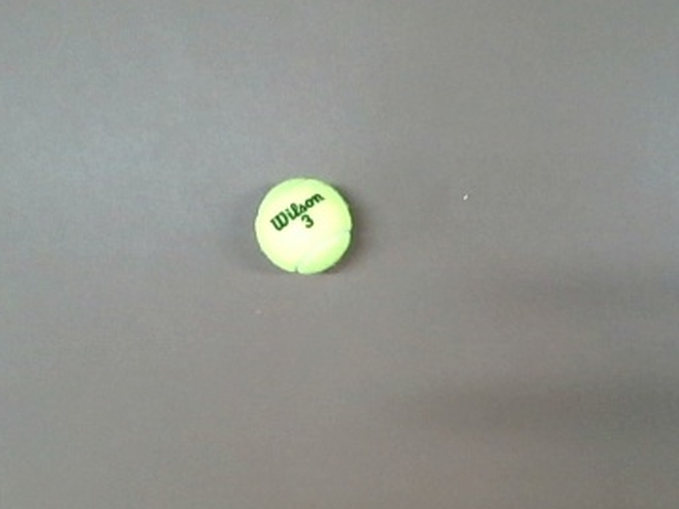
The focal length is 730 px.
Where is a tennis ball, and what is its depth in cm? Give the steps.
Position in the image: (304, 223)
Edges: (255, 226), (351, 226)
Apparent size = 351 - 255 = 96 px
Physical size: about 6.7 cm
Depth = focal length * physical size / apparent size = 730 * 6.7 / 96 = 50.9 cm
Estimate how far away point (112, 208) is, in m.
0.561
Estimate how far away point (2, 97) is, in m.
0.548
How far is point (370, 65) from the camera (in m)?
0.541
